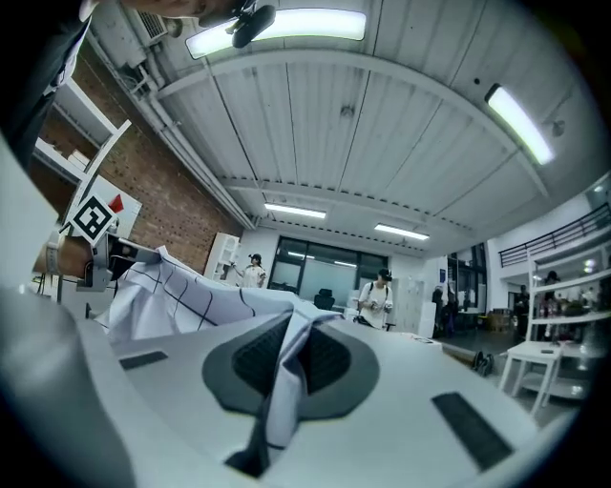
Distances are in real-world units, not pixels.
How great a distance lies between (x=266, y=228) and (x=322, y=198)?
2.41m

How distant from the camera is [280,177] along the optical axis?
7.762 ft

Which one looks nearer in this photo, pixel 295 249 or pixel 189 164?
pixel 189 164

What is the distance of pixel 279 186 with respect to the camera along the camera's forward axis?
246.8 centimetres

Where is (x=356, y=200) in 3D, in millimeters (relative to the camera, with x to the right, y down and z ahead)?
(1013, -740, 2300)

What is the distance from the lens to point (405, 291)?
3.19 metres

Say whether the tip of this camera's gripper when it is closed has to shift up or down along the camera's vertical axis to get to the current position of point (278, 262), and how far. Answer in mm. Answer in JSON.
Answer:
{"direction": "down", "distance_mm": 505}

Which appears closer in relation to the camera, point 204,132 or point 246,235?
point 204,132

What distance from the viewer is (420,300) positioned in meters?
3.06

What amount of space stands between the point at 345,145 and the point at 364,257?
342.7cm

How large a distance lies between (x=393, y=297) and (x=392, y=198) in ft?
8.80

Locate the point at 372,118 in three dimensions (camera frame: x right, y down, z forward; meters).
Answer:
(0.771, -1.279, 1.092)

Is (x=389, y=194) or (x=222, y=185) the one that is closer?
(x=389, y=194)

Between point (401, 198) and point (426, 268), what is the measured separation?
9.978 feet

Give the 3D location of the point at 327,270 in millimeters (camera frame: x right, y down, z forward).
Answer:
(901, 775, 4129)

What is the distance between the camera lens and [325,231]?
4132mm

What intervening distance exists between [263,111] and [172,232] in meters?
2.21

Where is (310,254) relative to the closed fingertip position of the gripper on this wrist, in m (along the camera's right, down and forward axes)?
(0.413, 0.252, 4.178)

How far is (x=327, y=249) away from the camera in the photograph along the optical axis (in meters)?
4.33

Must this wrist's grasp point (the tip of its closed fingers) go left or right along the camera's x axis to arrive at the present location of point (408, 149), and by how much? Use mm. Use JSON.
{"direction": "right", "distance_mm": 1304}

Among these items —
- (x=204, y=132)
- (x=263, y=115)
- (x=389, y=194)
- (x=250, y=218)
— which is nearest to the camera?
(x=263, y=115)

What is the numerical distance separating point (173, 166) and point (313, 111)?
6.890ft

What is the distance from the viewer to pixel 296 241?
14.585ft

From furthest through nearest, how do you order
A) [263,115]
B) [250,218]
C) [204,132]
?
[250,218]
[204,132]
[263,115]

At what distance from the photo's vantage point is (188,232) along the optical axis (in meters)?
2.28

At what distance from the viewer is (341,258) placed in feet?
13.76

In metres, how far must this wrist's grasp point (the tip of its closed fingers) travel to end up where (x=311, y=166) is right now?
2.24
